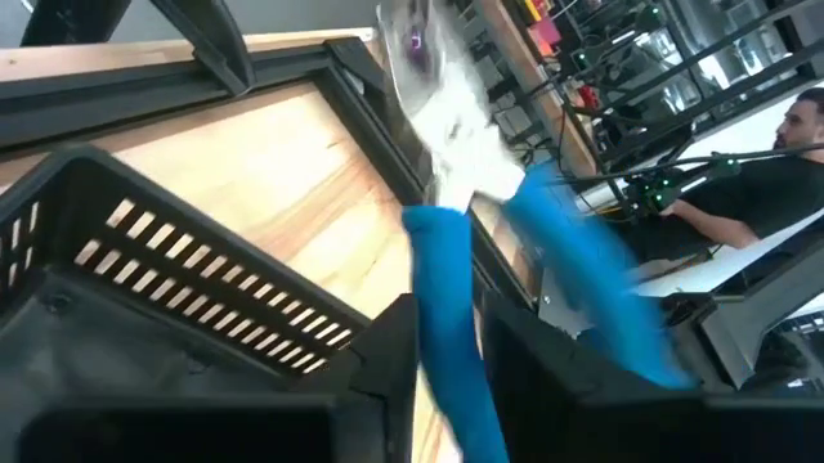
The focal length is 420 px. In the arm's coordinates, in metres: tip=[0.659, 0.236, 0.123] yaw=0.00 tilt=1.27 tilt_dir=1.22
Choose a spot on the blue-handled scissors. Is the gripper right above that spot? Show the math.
Blue-handled scissors: at (444, 323)
Going straight down, the gripper lands at: (219, 420)
Gap right in the image ≈ -0.005 m, ignoring height (the point only appears right of the landing spot because of the viewpoint)
Gap up in the image ≈ -0.007 m, ignoring height (the point only appears above the landing spot because of the viewpoint)
Image right, in the arm's axes = (cos(yaw), sin(yaw)) = (cos(0.00), sin(0.00)) = (1.000, 0.000)
Image up, in the arm's axes = (-sin(yaw), cos(yaw)) = (0.000, 1.000)
Move = gap right · image right + gap up · image up = -0.005 · (1.000, 0.000) + (-0.007) · (0.000, 1.000) = (-0.005, -0.007) m
New position = tip + move = (0.659, 0.236) + (-0.005, -0.007) = (0.654, 0.229) m
Distance to move = √((-0.005)² + (-0.007)²) = 0.009 m
Lined up (within 0.02 m)? 0.009 < 0.02, so yes
